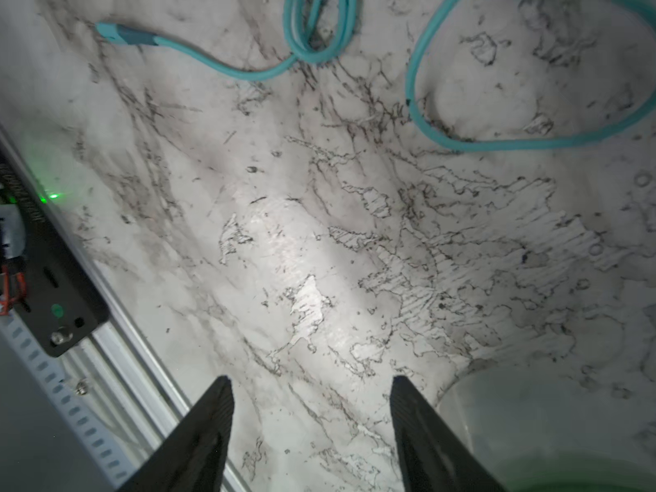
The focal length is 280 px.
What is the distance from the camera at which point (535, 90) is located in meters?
0.12

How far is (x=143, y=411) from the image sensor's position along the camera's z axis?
0.21 metres

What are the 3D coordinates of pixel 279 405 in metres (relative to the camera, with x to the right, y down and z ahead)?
(-0.033, 0.100, 0.186)

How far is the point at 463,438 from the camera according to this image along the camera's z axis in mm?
165

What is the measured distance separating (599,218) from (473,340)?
75mm

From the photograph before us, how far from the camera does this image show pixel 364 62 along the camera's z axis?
127 mm

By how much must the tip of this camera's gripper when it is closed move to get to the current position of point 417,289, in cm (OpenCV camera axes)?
(5.2, -2.7, 5.3)

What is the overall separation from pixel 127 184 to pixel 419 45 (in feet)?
0.59

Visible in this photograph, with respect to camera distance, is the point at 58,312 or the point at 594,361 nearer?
the point at 594,361

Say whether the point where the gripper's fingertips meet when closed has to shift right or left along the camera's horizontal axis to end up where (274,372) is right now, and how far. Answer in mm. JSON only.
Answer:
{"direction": "left", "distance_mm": 31}

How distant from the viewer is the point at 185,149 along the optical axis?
15.3cm

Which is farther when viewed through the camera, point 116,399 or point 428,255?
point 116,399

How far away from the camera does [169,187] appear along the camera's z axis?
6.33 inches

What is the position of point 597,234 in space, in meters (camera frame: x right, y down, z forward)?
(0.119, -0.005, 0.129)

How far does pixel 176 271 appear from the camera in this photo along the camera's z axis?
0.573 feet

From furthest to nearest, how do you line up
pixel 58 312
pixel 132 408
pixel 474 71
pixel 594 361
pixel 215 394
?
pixel 132 408, pixel 58 312, pixel 594 361, pixel 474 71, pixel 215 394

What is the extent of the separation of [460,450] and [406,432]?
0.02 meters

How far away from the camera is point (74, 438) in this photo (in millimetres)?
237

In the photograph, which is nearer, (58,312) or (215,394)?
(215,394)

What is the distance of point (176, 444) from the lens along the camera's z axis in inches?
2.58

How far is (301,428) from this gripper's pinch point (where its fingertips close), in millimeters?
112

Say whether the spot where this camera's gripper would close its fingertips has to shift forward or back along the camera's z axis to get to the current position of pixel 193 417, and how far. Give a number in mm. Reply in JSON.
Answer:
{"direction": "back", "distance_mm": 23}

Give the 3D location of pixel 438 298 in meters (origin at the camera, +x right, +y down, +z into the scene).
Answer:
(0.057, 0.026, 0.149)

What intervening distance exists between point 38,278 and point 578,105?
12.85 inches

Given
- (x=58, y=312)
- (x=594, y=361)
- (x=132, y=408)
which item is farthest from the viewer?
(x=132, y=408)

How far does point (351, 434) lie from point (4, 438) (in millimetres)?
351

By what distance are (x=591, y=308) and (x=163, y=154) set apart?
235 mm
